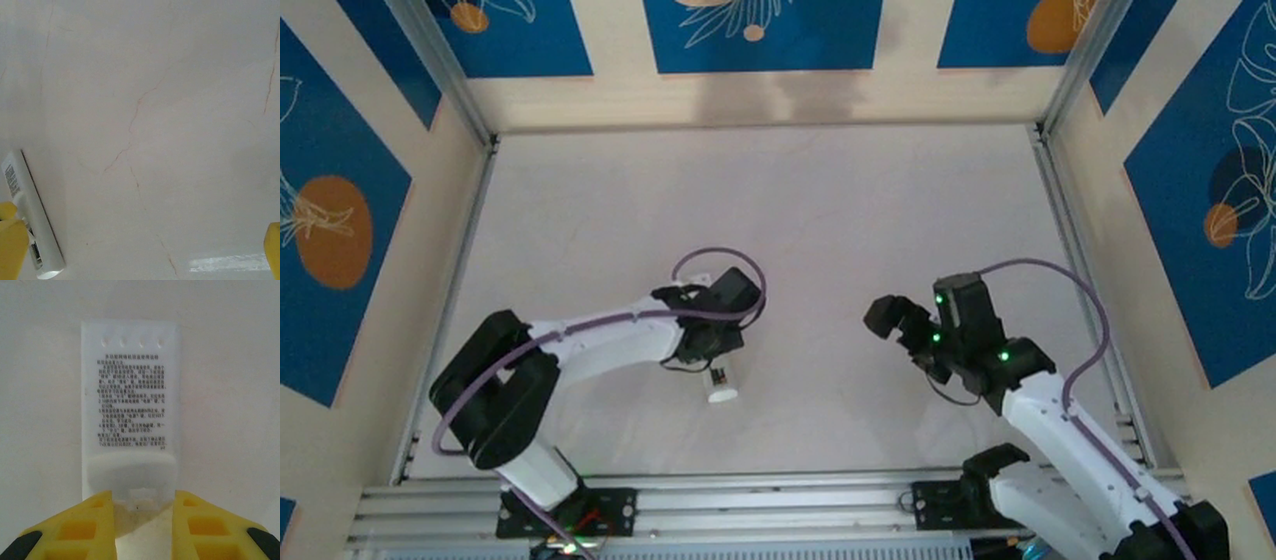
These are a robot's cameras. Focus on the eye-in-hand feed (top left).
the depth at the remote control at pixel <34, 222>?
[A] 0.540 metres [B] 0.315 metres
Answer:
[B] 0.315 metres
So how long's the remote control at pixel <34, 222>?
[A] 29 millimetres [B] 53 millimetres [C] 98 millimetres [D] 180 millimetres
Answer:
[D] 180 millimetres
